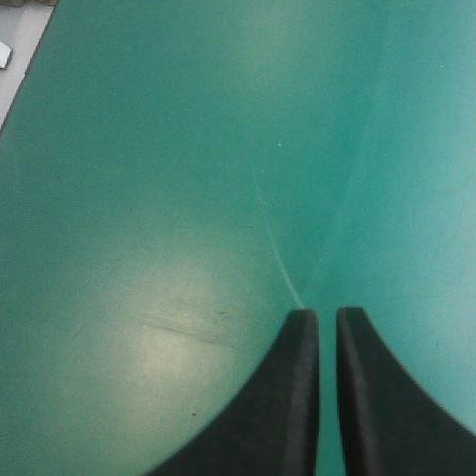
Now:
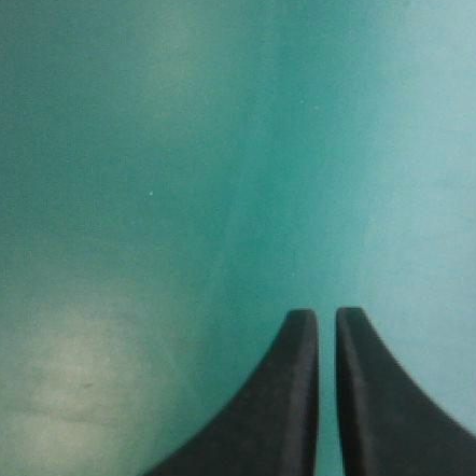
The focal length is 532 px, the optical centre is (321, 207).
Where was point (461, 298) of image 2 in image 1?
out of view
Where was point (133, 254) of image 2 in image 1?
[261, 198]
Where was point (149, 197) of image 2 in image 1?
[277, 147]
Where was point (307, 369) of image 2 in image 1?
on the gripper
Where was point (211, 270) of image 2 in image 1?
[333, 218]
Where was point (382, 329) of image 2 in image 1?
out of view
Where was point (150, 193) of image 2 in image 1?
[279, 143]
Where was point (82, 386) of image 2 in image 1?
[212, 313]
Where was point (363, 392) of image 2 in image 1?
on the gripper
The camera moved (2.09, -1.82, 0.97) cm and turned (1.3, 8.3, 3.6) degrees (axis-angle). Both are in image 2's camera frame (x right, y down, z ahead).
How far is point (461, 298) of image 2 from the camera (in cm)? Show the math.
Same point in image 1: out of view, so can't triangulate
Estimated depth: about 25.0 cm
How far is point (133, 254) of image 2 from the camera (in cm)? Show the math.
Same point in image 1: (261, 198)
Lens distortion: small
With the camera's turn undone = (261, 198) rotated by (-1.3, -8.3, -3.6) degrees = (181, 216)
Shift in x = 181 - 133 = 48 px
Pixels from centre = 181 - 321 = -140 px
Depth = (focal length * move right - pixels from centre * move ahead) / shift = (532 * 2.09 - (-140) * 0.97) / 48 = (1111.88 - (-135.8)) / 48 = 1247.68 / 48 = 26.0 cm
